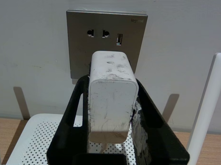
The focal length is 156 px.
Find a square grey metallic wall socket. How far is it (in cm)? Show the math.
Pixel: (106, 42)
Opposite edges: (68, 44), (141, 44)
Apparent size = 141 - 68 = 73 px
Real size ~ 8.3 cm
Depth = focal length * real size / apparent size = 156 * 8.3 / 73 = 17.7 cm
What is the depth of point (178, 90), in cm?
21.8
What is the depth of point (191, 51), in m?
0.185
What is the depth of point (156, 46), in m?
0.184
